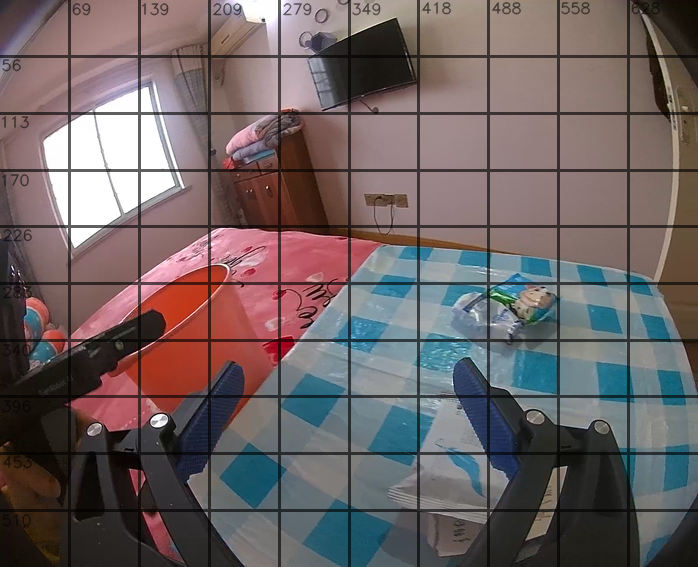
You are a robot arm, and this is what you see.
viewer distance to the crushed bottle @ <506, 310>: 29 cm
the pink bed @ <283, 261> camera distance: 87 cm
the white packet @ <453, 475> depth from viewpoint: 13 cm
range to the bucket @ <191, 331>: 23 cm
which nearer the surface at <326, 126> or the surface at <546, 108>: the surface at <546, 108>
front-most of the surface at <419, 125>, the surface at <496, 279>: the surface at <496, 279>
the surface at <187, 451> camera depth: 6 cm
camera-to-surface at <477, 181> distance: 127 cm
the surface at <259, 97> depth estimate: 189 cm
